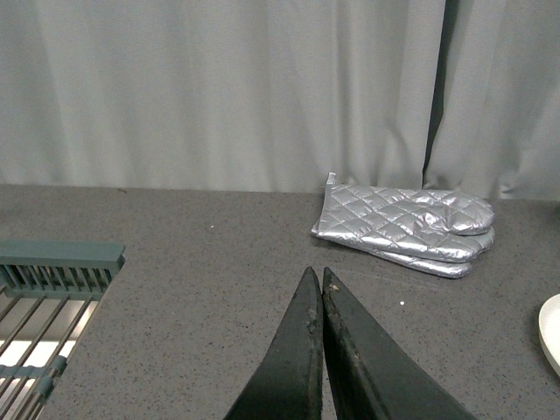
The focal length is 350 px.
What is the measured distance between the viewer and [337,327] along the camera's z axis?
7.6cm

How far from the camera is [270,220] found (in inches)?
22.47

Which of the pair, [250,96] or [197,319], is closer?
[197,319]

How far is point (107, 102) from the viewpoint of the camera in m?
0.543

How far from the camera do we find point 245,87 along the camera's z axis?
1.718 feet

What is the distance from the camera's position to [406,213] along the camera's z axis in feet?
1.662

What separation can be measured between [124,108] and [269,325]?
0.403 meters

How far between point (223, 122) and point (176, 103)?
0.077 m

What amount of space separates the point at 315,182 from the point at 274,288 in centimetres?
23.0

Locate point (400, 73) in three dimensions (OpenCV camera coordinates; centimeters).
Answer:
(17.4, -20.5, 50.1)

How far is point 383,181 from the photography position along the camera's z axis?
1.957 feet

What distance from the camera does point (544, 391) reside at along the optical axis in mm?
340

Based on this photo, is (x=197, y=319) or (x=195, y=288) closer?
(x=197, y=319)

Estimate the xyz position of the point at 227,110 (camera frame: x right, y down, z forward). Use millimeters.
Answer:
(-81, -162, 544)

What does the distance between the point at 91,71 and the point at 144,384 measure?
44.6 cm

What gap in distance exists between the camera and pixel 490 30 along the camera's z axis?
0.459 meters

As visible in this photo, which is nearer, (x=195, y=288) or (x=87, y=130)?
(x=195, y=288)

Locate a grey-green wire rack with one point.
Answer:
(44, 298)
